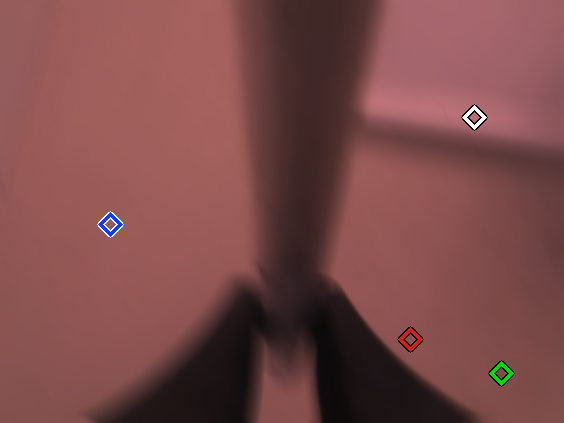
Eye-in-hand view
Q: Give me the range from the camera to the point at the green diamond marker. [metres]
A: 0.241
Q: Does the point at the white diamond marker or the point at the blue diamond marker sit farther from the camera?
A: point at the blue diamond marker
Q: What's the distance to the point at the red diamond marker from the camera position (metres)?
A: 0.258
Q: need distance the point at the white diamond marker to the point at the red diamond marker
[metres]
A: 0.124
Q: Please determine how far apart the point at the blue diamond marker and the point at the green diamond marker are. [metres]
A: 0.264
